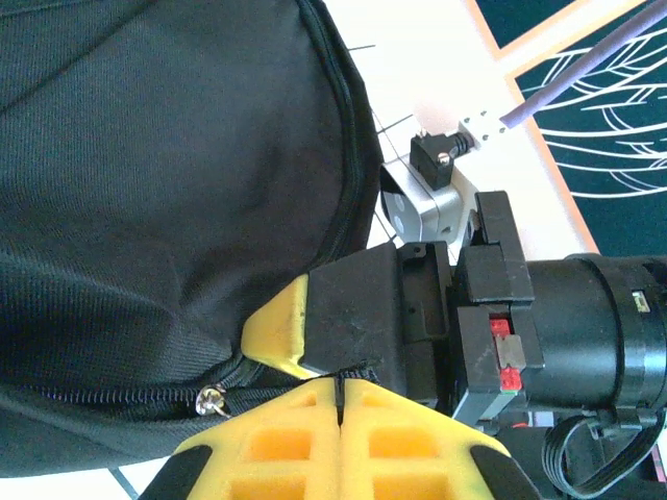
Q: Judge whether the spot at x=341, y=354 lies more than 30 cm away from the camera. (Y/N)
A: N.
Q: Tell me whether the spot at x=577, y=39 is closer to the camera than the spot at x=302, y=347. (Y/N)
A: N.
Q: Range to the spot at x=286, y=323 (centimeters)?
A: 15.6 cm.
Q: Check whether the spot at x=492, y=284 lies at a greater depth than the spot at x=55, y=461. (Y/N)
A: N.
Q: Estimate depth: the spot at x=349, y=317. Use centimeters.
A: 14.8 cm.
